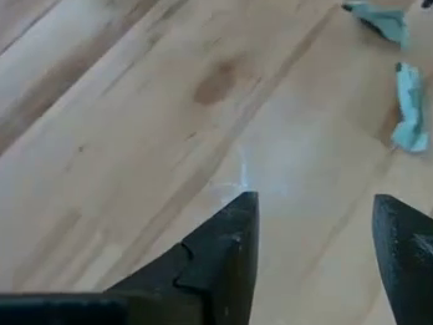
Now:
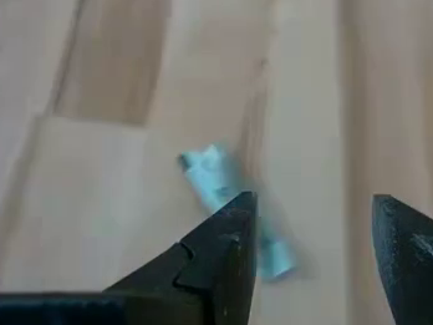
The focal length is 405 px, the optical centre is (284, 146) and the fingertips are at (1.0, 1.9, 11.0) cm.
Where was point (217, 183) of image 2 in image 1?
[411, 86]
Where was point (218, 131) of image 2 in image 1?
[424, 60]
